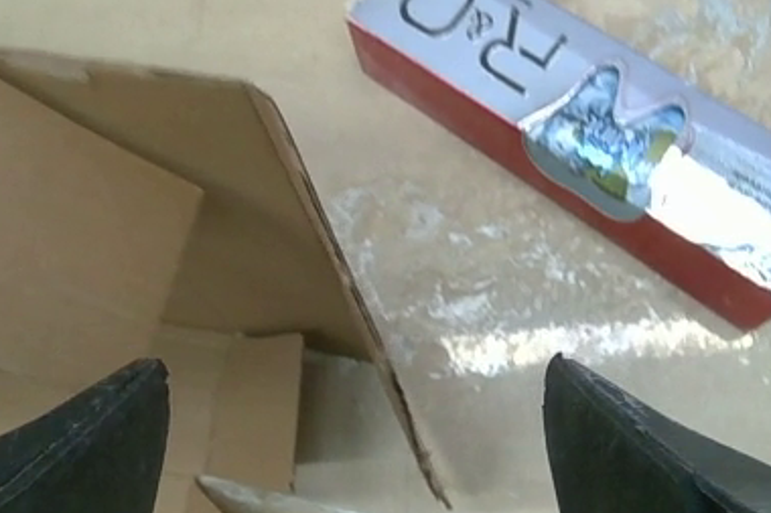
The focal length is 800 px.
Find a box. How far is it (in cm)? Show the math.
Position in the image: (737, 215)
Opposite edges: (550, 195), (643, 56)
Size in the image = sqrt((643 - 550)^2 + (195 - 56)^2) = 167 px
Real size: about 5.7 cm
Distance from the camera = focal length * real size / size in the image = 800 * 5.7 / 167 = 27.3 cm
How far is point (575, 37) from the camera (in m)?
0.28
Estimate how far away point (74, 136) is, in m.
0.17
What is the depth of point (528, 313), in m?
0.30
